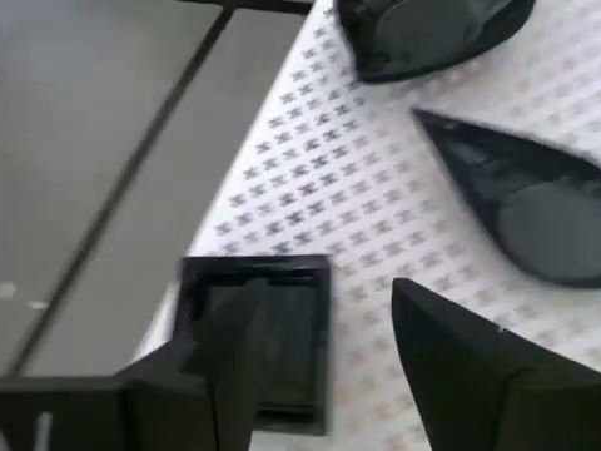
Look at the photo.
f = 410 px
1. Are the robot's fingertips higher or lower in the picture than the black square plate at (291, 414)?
The robot's fingertips are higher in the picture.
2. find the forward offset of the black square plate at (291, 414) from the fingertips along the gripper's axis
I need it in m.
0.017m in the pointing direction.
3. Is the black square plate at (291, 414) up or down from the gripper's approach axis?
Move the gripper down.
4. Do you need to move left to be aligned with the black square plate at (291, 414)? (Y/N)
Y
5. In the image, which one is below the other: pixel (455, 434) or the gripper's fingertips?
In the image, pixel (455, 434) is below the gripper's fingertips.
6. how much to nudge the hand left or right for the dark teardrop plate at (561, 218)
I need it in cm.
Best guess: 8.8cm right.
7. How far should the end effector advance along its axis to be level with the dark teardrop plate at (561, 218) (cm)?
Something like 4.5cm.
